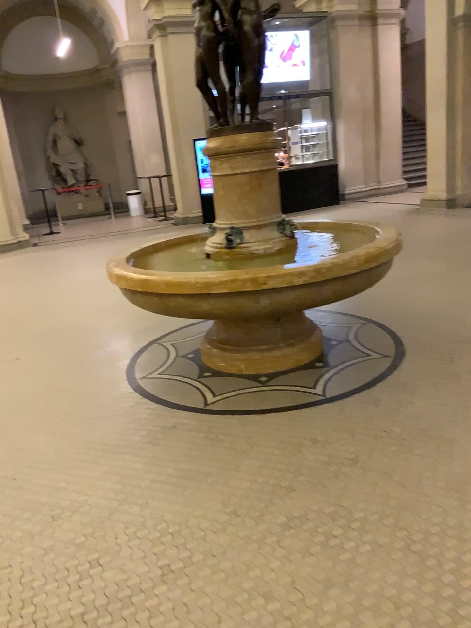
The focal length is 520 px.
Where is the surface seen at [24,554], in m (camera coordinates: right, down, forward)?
(-0.81, 0.95, 2.00)

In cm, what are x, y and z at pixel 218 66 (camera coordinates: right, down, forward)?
(-10, -146, 314)

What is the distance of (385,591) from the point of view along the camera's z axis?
165 cm

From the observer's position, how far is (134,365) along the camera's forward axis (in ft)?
12.2

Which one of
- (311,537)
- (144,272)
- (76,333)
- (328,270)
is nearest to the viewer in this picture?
(311,537)

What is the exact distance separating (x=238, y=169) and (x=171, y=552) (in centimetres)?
222

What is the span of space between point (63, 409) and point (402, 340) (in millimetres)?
2294

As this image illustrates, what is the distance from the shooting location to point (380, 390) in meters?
2.97

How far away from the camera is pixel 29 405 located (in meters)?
3.31

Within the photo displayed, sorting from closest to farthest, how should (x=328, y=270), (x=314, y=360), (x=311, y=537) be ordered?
(x=311, y=537) → (x=328, y=270) → (x=314, y=360)

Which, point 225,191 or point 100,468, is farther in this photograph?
point 225,191

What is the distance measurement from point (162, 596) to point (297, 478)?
2.54ft

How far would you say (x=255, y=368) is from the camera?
331cm

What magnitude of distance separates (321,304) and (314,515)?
1190mm

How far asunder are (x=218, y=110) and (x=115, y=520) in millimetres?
2474

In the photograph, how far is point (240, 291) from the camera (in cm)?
268

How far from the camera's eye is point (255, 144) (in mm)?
3227

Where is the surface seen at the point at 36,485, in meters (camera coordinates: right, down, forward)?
(-0.92, 0.83, 2.43)

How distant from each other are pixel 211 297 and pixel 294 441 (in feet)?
2.78

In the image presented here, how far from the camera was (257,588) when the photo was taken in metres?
1.71

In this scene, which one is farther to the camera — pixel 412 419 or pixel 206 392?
pixel 206 392

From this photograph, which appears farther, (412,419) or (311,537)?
(412,419)

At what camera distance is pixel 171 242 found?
4.22 metres
